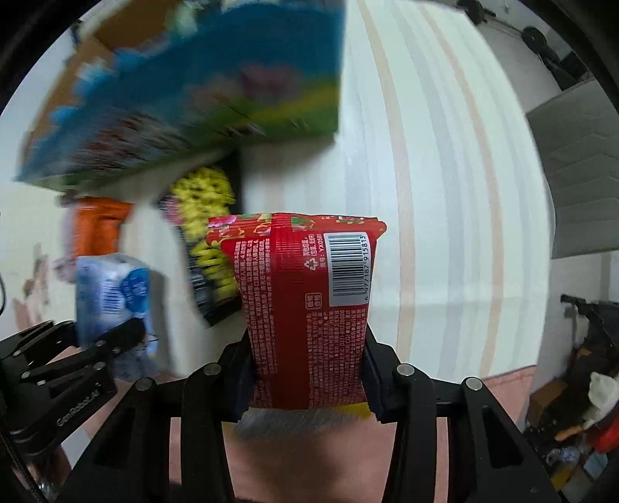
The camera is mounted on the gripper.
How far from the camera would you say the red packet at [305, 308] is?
84 millimetres
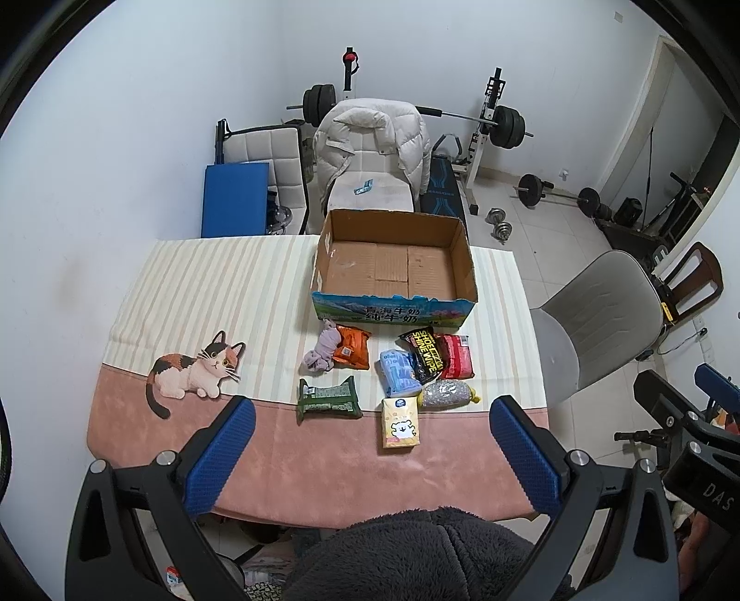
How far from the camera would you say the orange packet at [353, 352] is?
496 millimetres
